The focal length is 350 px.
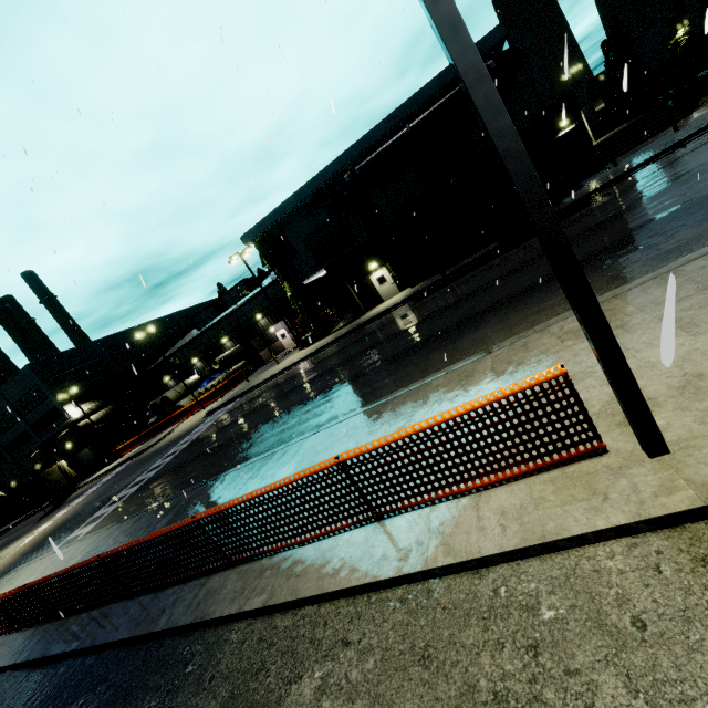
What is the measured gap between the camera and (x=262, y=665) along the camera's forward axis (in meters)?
4.10

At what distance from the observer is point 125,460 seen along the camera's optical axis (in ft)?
120

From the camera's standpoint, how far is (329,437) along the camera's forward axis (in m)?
8.94

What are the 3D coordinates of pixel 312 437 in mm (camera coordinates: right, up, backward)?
(-1131, -2276, -9648)

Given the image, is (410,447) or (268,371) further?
(268,371)

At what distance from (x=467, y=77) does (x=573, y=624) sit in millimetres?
4342

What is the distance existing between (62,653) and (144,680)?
3.46m

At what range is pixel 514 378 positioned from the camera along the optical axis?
20.6 ft

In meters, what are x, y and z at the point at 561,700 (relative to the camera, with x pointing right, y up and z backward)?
(1.42, -2.37, -2.42)

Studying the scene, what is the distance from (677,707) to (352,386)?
11.1 m

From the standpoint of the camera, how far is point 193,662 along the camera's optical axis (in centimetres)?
480

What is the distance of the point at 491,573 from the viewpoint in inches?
138

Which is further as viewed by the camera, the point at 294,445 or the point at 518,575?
the point at 294,445

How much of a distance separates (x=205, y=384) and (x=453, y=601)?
42.8 m

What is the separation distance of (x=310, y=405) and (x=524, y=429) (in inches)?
423

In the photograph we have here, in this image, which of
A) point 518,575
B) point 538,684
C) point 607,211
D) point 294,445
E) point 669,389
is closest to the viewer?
point 538,684

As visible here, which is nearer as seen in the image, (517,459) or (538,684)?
(538,684)

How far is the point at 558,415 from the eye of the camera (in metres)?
3.83

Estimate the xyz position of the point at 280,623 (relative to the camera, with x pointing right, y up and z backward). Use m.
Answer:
(-0.94, -3.44, -4.52)

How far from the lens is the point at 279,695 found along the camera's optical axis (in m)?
3.65

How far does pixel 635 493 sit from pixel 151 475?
77.6 feet

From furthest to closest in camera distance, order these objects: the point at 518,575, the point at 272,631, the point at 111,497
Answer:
the point at 111,497 → the point at 272,631 → the point at 518,575

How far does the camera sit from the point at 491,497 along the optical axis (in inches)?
164
